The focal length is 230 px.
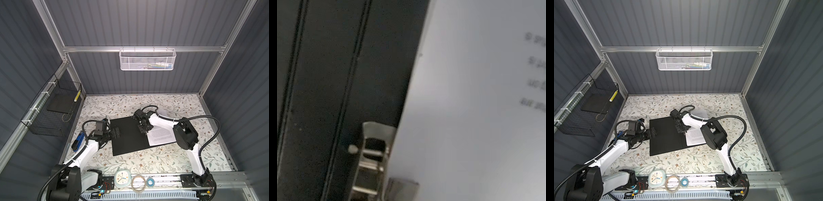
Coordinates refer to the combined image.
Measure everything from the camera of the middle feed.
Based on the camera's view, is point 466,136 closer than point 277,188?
No

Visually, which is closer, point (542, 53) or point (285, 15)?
point (285, 15)

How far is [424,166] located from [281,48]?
2.53 inches

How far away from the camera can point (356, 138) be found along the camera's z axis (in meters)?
0.08

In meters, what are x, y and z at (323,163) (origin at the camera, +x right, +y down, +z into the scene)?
(-0.031, 0.021, 0.077)

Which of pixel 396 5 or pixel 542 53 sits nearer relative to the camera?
pixel 396 5

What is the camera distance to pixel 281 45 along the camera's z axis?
68mm

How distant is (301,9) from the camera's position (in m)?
0.07

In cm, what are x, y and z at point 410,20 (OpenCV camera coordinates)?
(-0.1, -2.4, 8.3)

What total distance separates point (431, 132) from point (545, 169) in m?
0.05

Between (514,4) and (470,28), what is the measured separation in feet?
0.05

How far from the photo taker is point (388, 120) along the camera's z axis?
0.08 metres

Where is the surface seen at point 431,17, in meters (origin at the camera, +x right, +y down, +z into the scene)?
(0.005, -0.025, 0.083)

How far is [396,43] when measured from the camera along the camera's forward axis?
82mm

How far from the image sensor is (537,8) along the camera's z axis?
0.10 metres

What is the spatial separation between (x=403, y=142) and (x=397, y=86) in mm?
19

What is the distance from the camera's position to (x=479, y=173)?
100 mm

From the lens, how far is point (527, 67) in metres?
0.10

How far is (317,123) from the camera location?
75mm

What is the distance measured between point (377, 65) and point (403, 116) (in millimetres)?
19

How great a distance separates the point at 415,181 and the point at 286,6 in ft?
0.24
